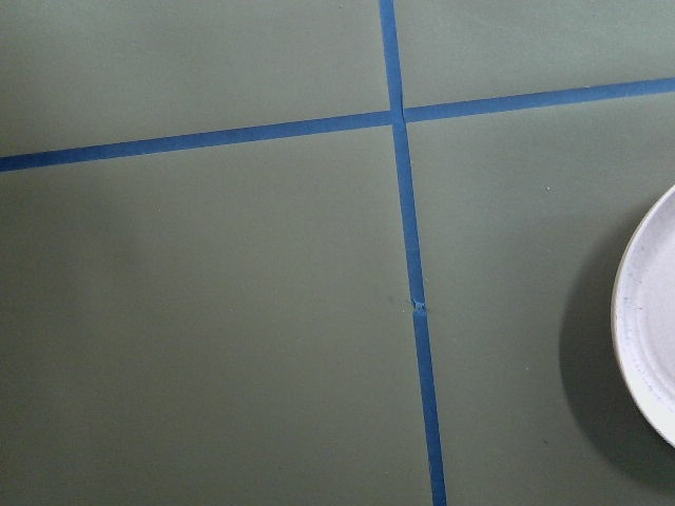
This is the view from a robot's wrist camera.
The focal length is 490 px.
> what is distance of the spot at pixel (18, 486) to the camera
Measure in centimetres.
The depth is 35.6 cm.
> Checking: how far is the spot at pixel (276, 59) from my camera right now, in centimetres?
Maybe 33.9 cm.
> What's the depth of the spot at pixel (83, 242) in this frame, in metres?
Roughly 0.347 m.
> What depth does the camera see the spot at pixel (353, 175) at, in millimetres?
I'd estimate 343 mm.
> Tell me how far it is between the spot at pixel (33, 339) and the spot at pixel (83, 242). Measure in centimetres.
Straight line: 8.0 cm.
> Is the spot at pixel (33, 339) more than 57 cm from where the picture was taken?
no
